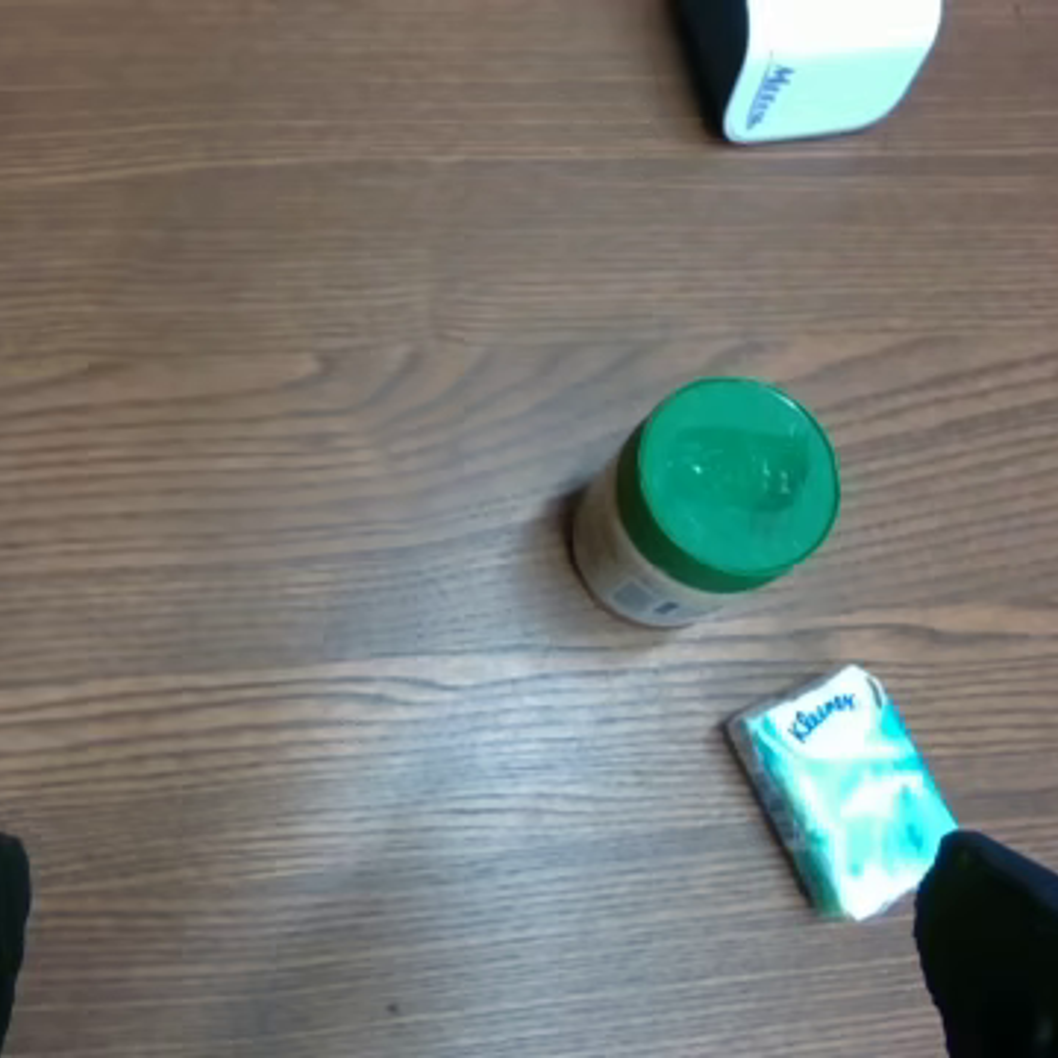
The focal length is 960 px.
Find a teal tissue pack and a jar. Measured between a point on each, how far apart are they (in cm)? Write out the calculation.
Teal tissue pack: at (853, 803), depth ≈ 32.4 cm
Jar: at (709, 504), depth ≈ 28.7 cm
Offset in the image plane ≈ 11.7 cm
Depth offset = 32.4 - 28.7 = 3.7 cm
Straight-line distance = sqrt(offset in the image plane^2 + depth offset^2) = sqrt(11.7^2 + 3.7^2) = 12.3 cm
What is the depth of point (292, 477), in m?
0.36
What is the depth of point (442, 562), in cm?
35.8
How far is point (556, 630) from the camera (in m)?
0.36
